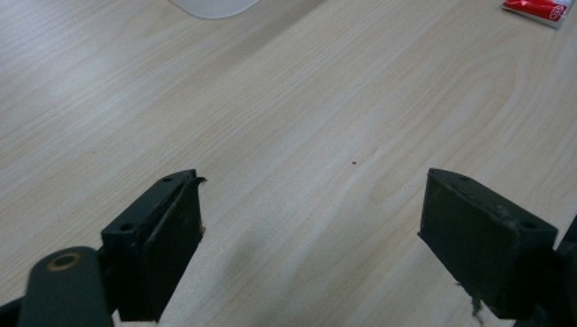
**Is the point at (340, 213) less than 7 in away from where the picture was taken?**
yes

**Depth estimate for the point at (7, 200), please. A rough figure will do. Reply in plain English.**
Close to 6 in.

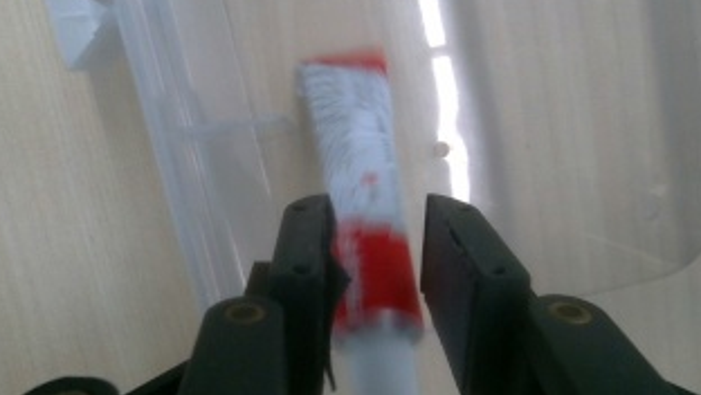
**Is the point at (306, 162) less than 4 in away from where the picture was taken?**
no

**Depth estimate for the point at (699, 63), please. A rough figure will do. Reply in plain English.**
Close to 8 in.

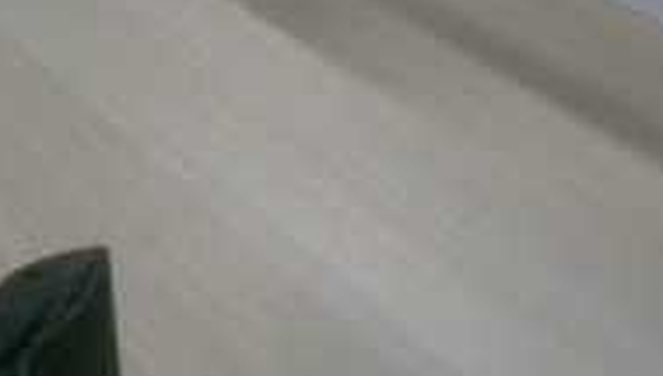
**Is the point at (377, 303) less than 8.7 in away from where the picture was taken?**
yes

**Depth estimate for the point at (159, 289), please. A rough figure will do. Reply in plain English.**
Close to 7 in.

